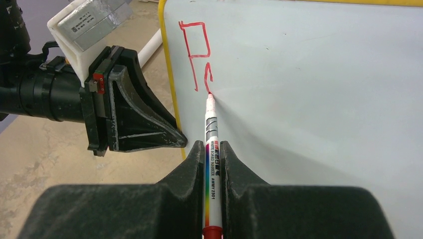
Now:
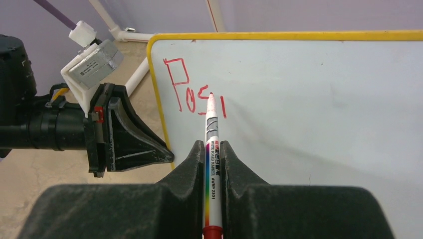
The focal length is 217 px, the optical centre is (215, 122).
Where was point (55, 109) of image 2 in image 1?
[51, 73]
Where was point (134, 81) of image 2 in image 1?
[151, 46]
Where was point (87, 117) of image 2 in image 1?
[83, 86]
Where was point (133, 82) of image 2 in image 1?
[150, 47]
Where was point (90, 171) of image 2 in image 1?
[89, 148]
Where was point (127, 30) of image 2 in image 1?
out of view
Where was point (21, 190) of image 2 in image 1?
[32, 151]
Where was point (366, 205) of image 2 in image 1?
on the gripper
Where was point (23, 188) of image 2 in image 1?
[34, 149]
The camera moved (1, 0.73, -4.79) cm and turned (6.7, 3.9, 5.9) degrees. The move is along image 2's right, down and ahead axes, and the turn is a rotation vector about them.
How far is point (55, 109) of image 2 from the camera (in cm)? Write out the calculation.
In image 1: (51, 73)
Lens distortion: small
Without the rotation = (51, 73) rotated by (-6.7, -3.9, -5.9) degrees = (26, 116)
Disparity in x = 26 - 55 = -29 px
Pixels from centre = 26 - 215 = -189 px
Depth = (focal length · move right - pixels from centre · move ahead) / disparity = (217 · 1 - (-189) · (-4.79)) / (-29) = (217 - 905.31) / (-29) = -688.31 / (-29) = 23.7 cm
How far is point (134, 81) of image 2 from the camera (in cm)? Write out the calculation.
In image 1: (151, 46)
Lens distortion: small
Without the rotation = (151, 46) rotated by (-6.7, -3.9, -5.9) degrees = (131, 80)
Disparity in x = 131 - 134 = -3 px, too small to triangulate
Estimated depth ≈ 56.5 cm
